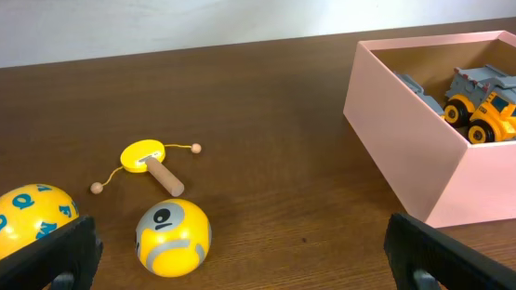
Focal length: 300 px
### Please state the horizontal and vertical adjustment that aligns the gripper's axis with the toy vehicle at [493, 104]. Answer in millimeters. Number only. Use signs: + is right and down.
(269, 52)

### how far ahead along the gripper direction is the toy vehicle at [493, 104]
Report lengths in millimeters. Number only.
231

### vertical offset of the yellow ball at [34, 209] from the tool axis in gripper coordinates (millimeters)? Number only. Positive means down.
84

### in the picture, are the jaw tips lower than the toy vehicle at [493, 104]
yes

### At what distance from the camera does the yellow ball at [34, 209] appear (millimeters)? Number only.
223

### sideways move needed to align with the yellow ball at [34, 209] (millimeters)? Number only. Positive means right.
-157

